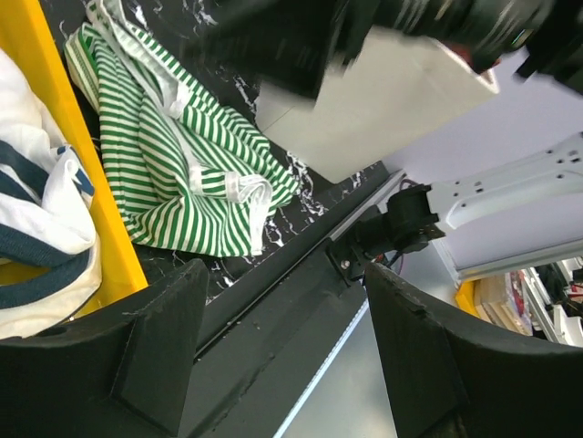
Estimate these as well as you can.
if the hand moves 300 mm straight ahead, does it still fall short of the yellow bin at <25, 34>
No
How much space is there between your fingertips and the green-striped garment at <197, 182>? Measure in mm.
213 mm
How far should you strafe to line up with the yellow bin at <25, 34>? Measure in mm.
Left by 231 mm
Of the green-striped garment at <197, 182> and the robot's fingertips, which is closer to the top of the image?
The green-striped garment at <197, 182>
